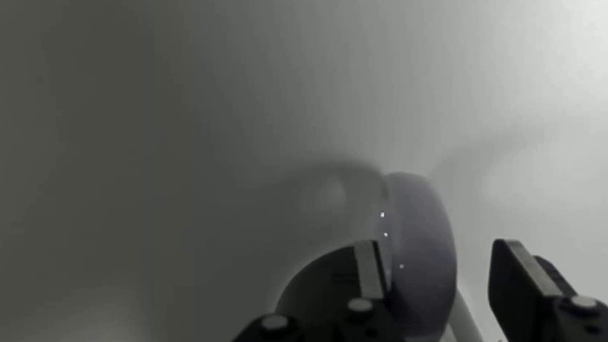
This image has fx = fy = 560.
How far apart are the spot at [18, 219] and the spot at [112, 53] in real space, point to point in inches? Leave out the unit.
3.3
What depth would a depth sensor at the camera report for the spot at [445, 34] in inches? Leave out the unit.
8.3
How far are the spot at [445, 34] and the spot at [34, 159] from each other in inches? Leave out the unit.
6.7
